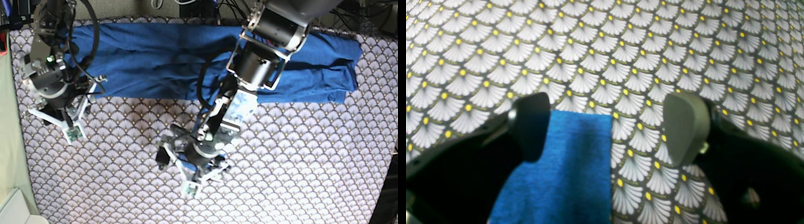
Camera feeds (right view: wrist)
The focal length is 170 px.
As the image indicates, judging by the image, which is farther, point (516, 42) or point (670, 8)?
point (670, 8)

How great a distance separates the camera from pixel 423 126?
0.155 m

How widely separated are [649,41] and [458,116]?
0.729ft

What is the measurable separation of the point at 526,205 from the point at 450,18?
22.9 cm

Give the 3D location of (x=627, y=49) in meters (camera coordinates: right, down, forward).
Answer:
(0.024, -0.079, 0.205)

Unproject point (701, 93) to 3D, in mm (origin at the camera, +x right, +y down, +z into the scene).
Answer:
(106, -23, 192)

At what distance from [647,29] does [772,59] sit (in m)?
0.166

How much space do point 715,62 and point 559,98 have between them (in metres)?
0.192

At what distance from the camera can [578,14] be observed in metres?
0.214

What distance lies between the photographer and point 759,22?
23.5 cm

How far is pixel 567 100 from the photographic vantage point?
17.9 centimetres

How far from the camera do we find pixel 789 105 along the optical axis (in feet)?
0.643

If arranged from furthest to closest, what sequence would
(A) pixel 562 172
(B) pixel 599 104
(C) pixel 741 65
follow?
(C) pixel 741 65, (B) pixel 599 104, (A) pixel 562 172

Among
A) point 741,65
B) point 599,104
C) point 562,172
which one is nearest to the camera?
point 562,172

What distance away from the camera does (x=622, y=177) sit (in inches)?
6.20

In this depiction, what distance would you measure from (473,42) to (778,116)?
0.355 m

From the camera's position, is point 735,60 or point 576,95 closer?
point 576,95

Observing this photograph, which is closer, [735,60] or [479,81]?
[479,81]

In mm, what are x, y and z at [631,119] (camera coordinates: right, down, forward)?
(24, 6, 177)

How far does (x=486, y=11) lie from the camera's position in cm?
20.2

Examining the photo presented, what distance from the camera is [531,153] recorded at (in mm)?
82

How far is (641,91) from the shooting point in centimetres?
18.9

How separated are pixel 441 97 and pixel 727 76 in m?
0.313
